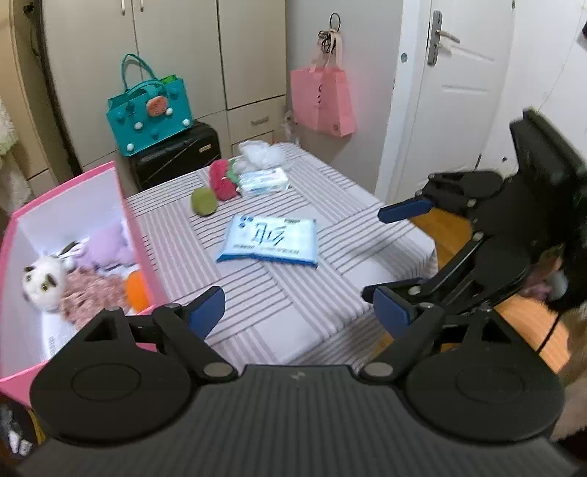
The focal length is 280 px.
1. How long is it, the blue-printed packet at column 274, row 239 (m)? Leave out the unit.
0.121
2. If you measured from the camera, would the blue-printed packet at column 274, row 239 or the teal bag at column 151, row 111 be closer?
blue-printed packet
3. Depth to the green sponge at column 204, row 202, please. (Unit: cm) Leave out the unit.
39.4
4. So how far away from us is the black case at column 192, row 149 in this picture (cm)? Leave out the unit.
92.8
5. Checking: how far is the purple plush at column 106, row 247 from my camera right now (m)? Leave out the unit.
0.311
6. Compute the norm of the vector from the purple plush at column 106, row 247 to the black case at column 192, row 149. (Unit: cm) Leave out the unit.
70.1
